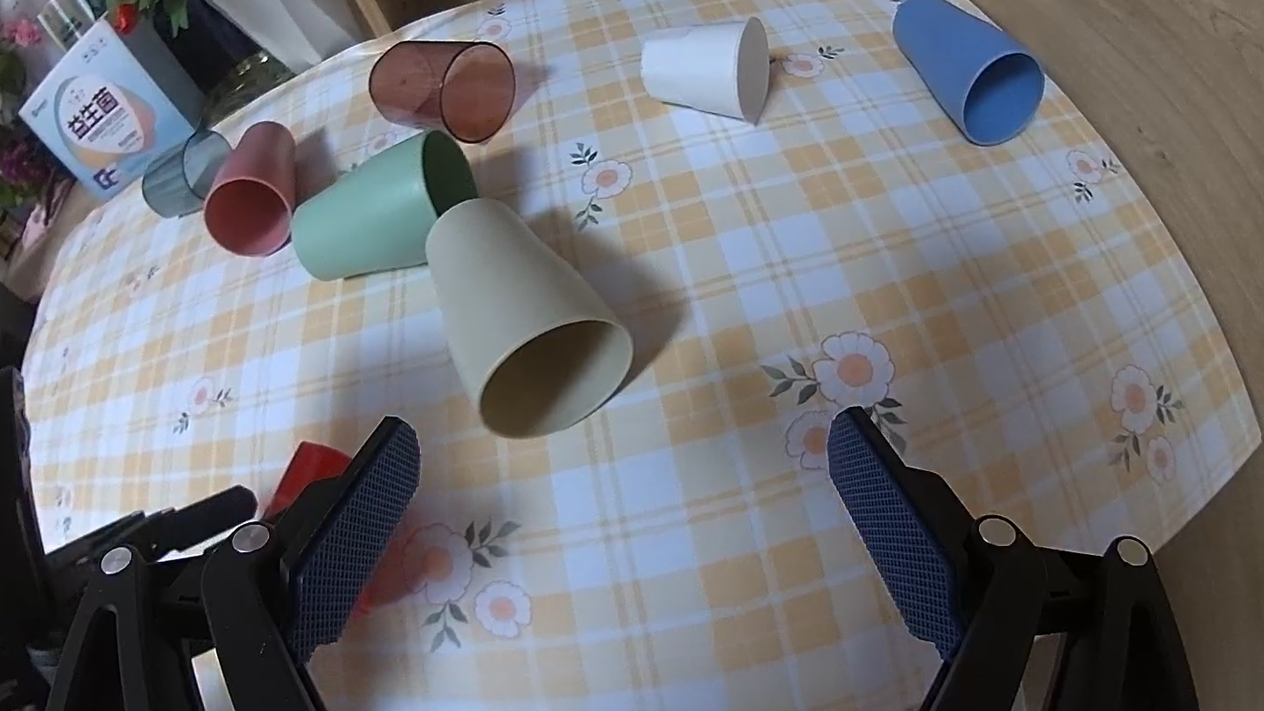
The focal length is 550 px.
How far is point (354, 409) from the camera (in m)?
0.270
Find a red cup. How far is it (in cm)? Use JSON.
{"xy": [458, 88], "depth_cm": 32.8}
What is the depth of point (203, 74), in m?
0.596
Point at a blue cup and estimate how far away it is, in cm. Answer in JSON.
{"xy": [977, 72], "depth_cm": 24.4}
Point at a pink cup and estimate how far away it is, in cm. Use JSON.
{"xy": [237, 207], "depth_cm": 34.3}
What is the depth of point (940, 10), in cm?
28.3
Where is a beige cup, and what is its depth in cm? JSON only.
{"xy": [550, 326], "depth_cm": 19.4}
